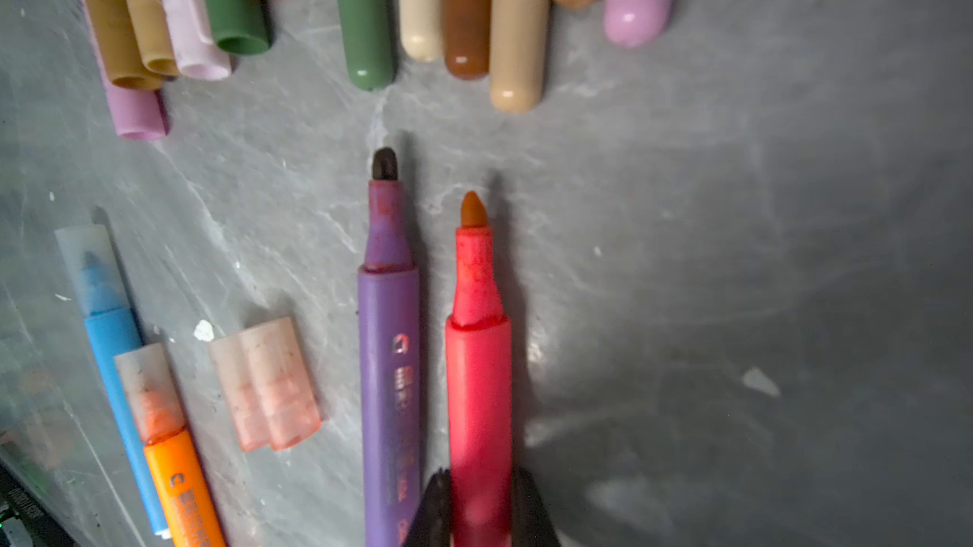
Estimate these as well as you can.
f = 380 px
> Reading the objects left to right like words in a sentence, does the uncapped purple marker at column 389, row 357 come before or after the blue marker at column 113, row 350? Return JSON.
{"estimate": "after"}
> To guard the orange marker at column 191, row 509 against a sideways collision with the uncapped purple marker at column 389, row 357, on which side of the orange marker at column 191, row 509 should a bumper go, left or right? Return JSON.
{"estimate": "right"}
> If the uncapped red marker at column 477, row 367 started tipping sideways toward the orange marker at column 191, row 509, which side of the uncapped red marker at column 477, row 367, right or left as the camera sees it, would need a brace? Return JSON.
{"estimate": "left"}
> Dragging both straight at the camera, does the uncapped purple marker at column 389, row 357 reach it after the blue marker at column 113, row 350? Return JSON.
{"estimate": "no"}
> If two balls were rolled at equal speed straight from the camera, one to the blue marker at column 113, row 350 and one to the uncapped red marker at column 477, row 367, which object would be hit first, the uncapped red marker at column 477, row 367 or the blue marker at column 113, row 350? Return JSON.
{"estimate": "the uncapped red marker"}
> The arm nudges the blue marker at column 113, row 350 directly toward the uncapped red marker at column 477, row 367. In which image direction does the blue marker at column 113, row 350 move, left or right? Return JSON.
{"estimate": "right"}
